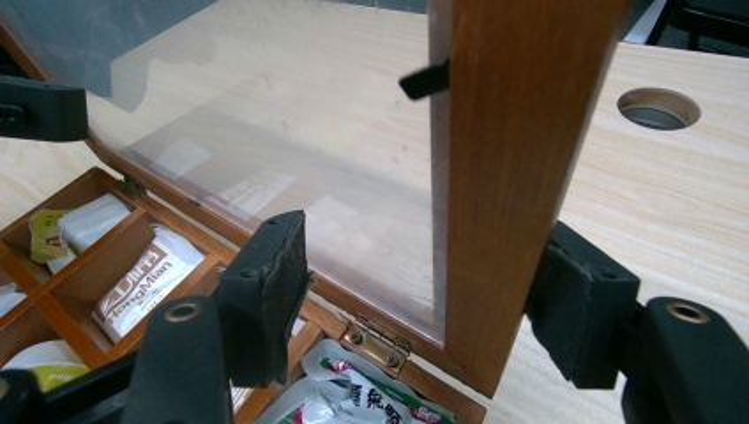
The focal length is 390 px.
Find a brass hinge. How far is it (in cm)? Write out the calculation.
Pixel: (368, 338)
Opposite edges: (348, 326), (405, 361)
Apparent size = sqrt((405 - 348)^2 + (361 - 326)^2) = 67 px
Actual size: about 2.5 cm
Depth = focal length * actual size / apparent size = 390 * 2.5 / 67 = 14.6 cm
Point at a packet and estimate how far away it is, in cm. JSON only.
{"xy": [170, 260], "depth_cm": 20.0}
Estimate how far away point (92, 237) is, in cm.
20.5
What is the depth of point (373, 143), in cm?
7.2
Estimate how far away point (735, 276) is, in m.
0.187
